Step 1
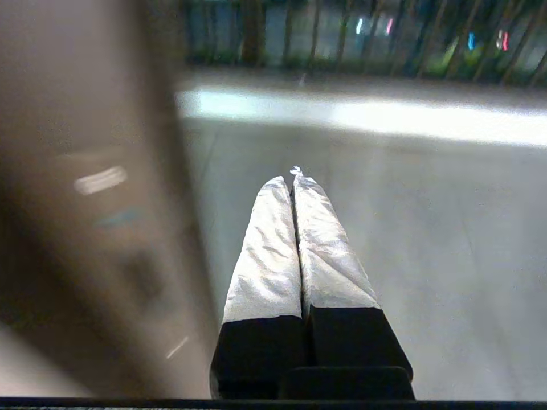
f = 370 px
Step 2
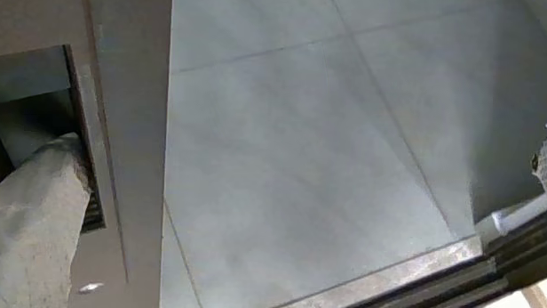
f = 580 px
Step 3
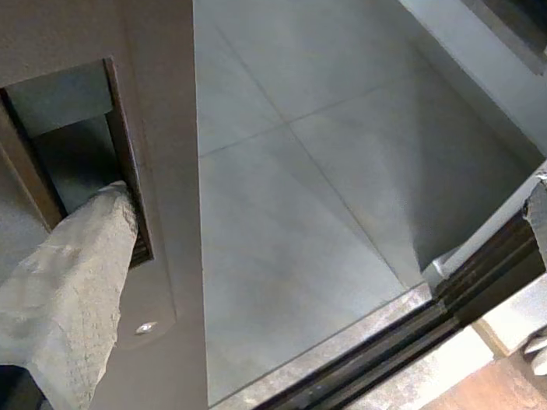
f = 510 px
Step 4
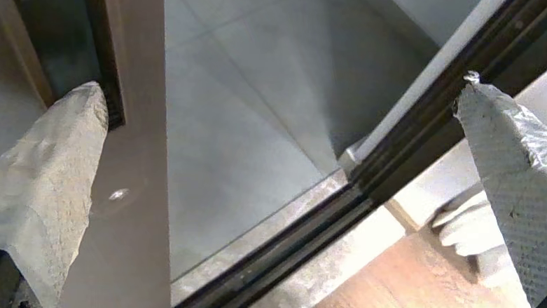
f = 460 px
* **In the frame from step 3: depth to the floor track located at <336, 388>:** 3.8 feet
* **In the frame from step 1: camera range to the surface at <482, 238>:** 5.4 feet
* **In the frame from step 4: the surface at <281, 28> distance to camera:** 5.0 feet
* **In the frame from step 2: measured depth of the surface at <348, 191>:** 4.5 feet
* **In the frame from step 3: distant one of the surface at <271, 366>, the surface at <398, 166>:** the surface at <398, 166>
